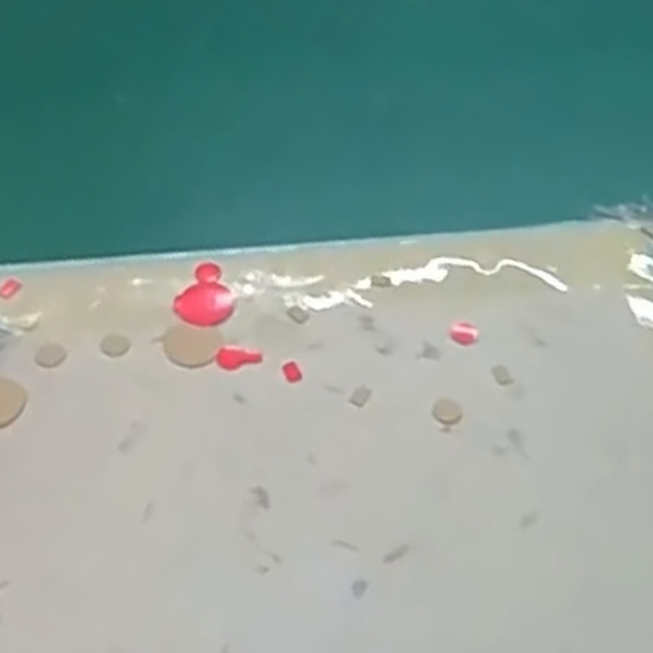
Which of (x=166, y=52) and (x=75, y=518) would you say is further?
(x=166, y=52)

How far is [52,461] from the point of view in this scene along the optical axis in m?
0.470

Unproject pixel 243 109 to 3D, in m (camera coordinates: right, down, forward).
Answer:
(-0.056, -0.148, 0.703)

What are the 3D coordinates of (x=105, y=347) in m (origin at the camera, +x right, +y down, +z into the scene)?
(-0.109, 0.011, 0.511)

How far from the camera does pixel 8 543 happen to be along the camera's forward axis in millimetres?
444

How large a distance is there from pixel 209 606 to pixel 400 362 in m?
0.155

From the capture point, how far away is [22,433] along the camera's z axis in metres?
0.478

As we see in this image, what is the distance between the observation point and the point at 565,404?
50.4 centimetres

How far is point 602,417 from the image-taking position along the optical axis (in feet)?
1.641

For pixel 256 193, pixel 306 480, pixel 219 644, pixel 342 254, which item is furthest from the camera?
pixel 256 193

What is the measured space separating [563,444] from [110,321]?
23.2cm

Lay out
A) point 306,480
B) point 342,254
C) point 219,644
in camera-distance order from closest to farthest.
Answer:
point 219,644 < point 306,480 < point 342,254

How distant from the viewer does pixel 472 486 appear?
1.545ft

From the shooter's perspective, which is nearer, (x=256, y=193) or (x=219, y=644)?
(x=219, y=644)

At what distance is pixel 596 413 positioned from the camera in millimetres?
501

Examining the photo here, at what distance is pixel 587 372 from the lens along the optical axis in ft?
1.699

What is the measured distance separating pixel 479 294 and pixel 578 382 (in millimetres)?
72

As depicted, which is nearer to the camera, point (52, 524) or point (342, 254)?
point (52, 524)

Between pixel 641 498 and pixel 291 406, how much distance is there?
0.554 feet

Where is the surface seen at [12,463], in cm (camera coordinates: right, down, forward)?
(-14.1, 6.1, 46.9)

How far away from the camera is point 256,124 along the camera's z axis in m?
0.699

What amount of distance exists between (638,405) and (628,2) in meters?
0.380
